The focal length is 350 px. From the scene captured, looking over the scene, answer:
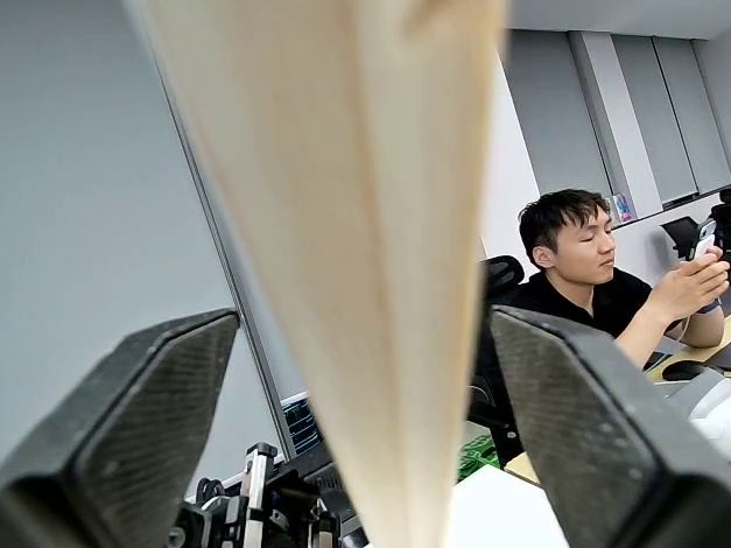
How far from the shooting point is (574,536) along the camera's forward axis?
63mm

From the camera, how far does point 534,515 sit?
52.1 centimetres

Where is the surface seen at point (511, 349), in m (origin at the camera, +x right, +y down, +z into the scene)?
(0.036, 0.019, 0.088)

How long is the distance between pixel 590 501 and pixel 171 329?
0.09 metres

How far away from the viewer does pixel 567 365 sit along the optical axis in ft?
0.22

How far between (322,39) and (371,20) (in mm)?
11

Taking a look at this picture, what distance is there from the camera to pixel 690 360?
84.6 centimetres

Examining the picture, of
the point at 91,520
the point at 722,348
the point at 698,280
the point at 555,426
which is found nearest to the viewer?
the point at 91,520

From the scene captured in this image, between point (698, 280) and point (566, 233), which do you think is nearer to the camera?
point (698, 280)

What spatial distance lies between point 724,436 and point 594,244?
527mm

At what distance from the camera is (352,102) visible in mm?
77

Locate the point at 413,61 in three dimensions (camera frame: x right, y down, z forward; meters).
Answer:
(0.010, -0.044, 0.077)

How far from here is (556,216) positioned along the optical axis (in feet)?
3.04

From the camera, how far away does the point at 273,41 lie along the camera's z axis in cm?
7.9

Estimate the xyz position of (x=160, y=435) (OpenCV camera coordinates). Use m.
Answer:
(-0.038, 0.030, 0.063)

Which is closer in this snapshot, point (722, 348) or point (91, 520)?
point (91, 520)

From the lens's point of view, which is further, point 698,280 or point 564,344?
point 698,280

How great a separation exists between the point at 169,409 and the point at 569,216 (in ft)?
3.33

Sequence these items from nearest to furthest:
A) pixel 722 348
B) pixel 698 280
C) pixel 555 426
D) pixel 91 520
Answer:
1. pixel 91 520
2. pixel 555 426
3. pixel 698 280
4. pixel 722 348

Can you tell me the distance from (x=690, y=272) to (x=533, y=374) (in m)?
0.86

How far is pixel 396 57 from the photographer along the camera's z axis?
0.249ft

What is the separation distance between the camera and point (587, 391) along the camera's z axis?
6.1 centimetres

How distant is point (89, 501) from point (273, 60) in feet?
0.29
